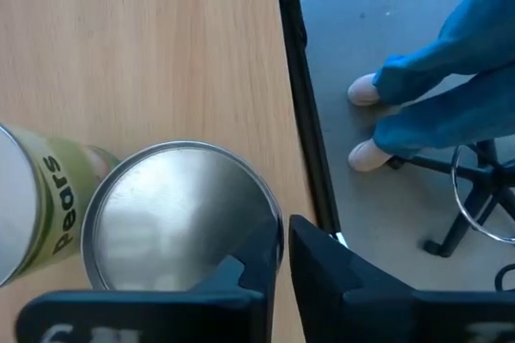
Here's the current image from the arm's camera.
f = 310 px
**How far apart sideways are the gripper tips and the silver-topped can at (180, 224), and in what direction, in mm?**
About 33 millimeters left, I think.

